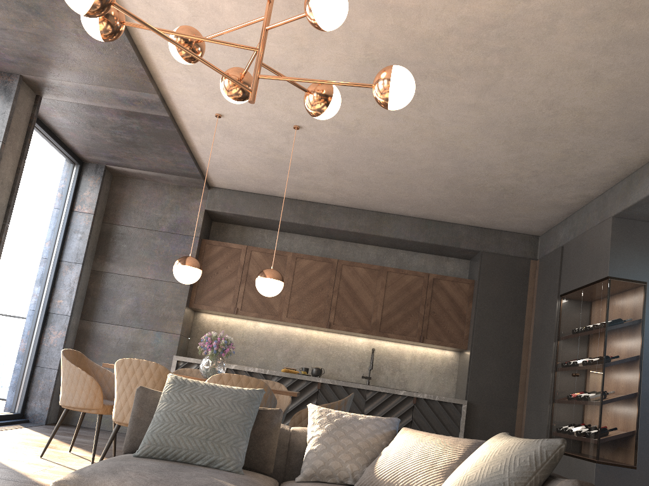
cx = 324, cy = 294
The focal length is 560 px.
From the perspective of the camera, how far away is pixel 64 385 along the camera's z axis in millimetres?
4326

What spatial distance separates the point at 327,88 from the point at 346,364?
4.65 meters

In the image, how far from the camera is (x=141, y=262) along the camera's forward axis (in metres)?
6.69

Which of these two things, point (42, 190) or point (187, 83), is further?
point (42, 190)

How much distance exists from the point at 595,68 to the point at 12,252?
17.2 feet

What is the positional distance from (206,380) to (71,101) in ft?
9.44

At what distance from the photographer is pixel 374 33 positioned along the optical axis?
3519 millimetres

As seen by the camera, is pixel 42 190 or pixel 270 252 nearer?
pixel 42 190

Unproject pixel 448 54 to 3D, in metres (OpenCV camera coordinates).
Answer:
(0.80, -1.55, 3.61)

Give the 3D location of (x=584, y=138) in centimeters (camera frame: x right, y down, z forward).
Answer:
(205, -122, 440)

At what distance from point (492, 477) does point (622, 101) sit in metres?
3.28

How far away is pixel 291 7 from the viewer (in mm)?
3401

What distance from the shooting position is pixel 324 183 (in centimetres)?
618

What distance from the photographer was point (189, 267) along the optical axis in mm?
4601

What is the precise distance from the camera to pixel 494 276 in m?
6.71

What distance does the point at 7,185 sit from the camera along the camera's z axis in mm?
4768

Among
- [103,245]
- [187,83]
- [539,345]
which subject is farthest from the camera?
[103,245]

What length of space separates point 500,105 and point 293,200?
323 centimetres

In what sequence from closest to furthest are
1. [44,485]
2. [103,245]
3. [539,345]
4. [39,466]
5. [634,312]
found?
[44,485]
[39,466]
[634,312]
[539,345]
[103,245]

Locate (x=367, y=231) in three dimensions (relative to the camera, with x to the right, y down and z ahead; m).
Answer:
(0.52, -0.76, 6.80)

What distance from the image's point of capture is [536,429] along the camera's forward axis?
6.00 m

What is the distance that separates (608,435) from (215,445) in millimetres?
3646

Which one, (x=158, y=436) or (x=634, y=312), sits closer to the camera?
(x=158, y=436)
